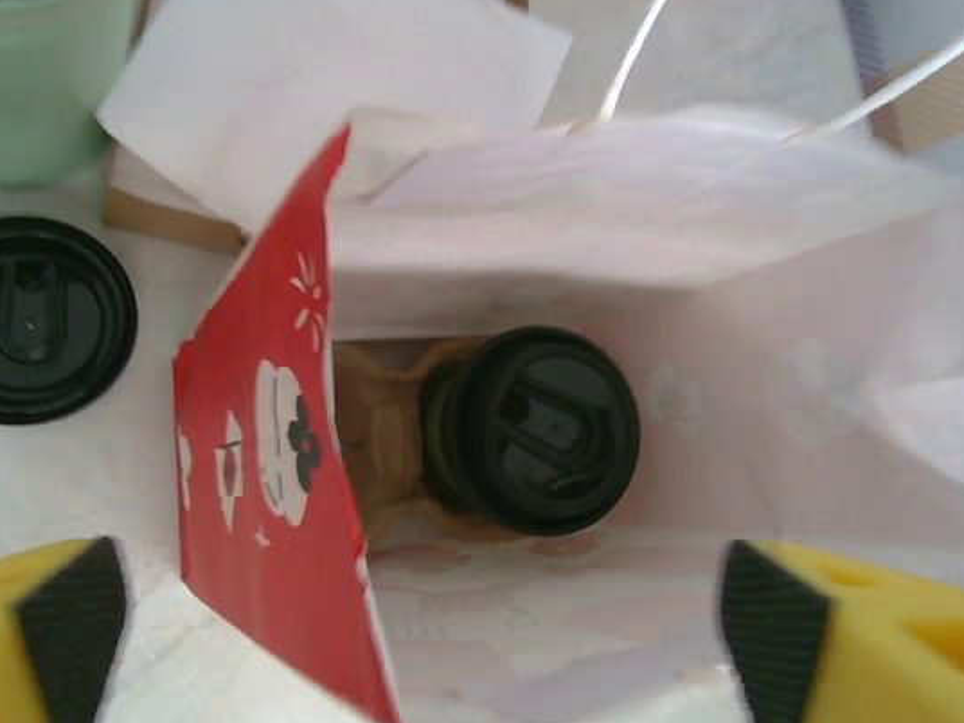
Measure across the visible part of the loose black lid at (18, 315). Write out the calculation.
True span ~ 8.9 cm
Opposite edges: (18, 216), (18, 423)
Span in the image = 423 - 216 = 207 px
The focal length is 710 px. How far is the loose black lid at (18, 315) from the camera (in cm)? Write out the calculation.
Depth = focal length * true span / span in the image = 710 * 8.9 / 207 = 30.5 cm
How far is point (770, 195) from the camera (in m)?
0.228
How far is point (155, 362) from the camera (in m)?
0.350
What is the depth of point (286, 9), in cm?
36.2
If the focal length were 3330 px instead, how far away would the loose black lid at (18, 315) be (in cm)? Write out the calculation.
Depth = focal length * true span / span in the image = 3330 * 8.9 / 207 = 143.2 cm
